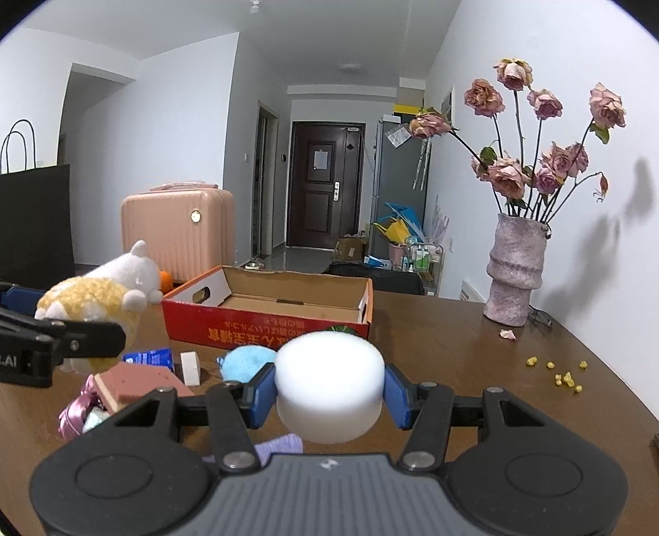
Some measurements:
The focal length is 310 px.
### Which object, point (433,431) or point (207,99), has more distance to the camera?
point (207,99)

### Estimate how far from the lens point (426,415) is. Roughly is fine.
0.08 m

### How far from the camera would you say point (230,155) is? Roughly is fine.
2.70 m

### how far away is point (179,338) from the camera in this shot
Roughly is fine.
0.45 m

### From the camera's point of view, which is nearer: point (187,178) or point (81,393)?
point (81,393)

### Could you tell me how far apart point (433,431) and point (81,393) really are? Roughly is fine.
0.35 m

